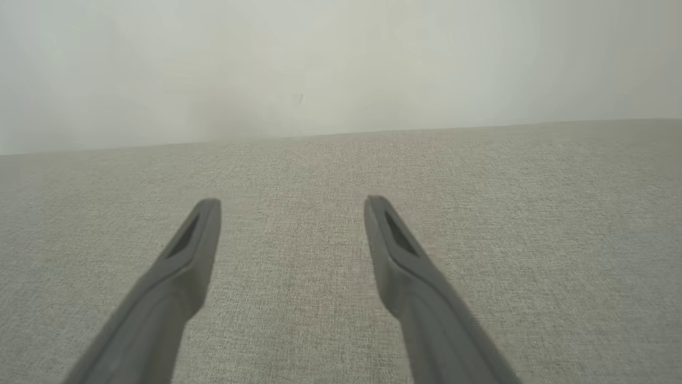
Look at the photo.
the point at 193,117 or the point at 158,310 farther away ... point at 193,117
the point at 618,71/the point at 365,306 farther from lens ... point at 618,71
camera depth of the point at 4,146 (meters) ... 0.597
